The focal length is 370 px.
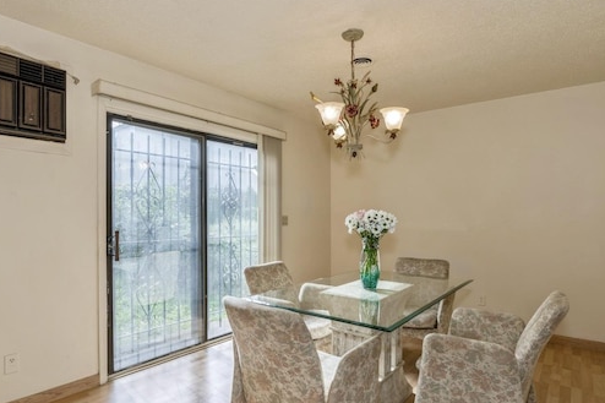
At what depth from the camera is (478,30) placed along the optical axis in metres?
2.61

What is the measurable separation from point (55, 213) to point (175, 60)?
150 cm

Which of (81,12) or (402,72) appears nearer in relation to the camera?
(81,12)

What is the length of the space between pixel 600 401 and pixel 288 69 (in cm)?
343

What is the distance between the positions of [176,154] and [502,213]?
3.45 meters

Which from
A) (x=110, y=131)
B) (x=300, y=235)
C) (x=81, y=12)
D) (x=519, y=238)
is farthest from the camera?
(x=300, y=235)

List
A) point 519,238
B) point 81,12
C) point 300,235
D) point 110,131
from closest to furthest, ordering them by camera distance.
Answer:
point 81,12, point 110,131, point 519,238, point 300,235

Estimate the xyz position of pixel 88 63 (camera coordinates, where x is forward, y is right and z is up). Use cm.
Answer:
(281, -161, 104)

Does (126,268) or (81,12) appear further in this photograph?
(126,268)

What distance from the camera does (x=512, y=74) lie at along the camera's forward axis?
3435mm

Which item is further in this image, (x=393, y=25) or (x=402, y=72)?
(x=402, y=72)

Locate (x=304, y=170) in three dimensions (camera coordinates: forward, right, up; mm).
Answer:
(4880, 20, 395)

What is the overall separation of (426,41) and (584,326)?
3.16 m

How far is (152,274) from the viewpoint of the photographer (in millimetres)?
3207

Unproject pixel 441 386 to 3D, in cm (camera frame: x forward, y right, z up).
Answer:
(186, 70, -93)

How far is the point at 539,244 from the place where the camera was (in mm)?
3908

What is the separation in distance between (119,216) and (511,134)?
3976 millimetres

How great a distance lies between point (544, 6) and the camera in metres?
2.33

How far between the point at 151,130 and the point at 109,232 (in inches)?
37.1

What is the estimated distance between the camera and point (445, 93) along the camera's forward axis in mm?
3971

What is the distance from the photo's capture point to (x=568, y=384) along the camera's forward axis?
2892 millimetres

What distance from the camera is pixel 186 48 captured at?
285cm

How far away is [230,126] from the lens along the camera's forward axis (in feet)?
12.7
